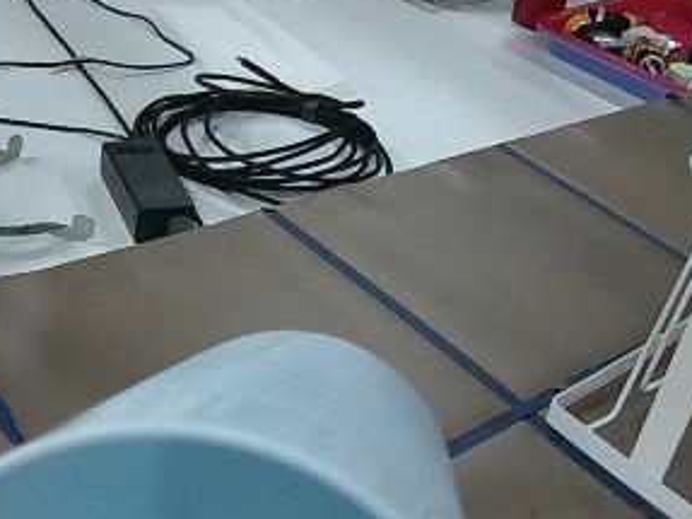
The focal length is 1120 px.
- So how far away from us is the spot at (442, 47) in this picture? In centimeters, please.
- Maybe 126.5 centimeters.
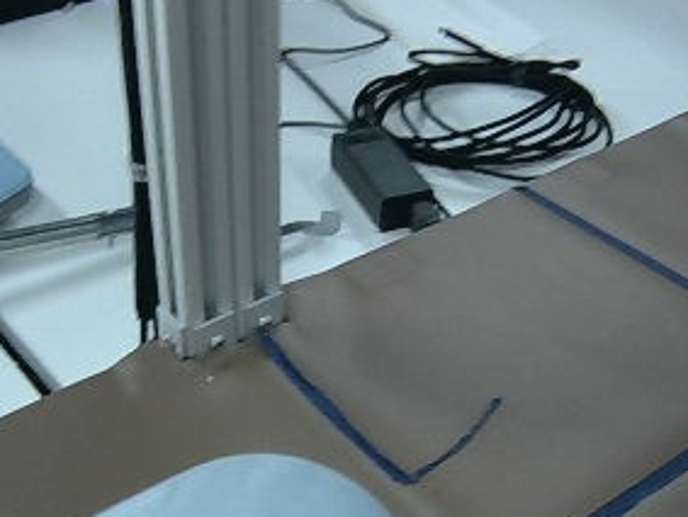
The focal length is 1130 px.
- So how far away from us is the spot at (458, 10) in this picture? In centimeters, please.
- Maybe 118.9 centimeters.
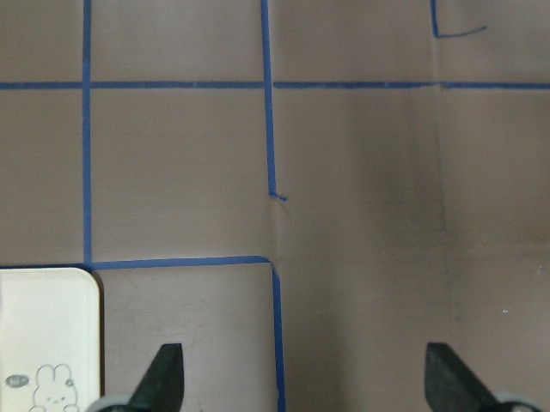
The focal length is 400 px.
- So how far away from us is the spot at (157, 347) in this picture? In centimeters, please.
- Maybe 50.6 centimeters.
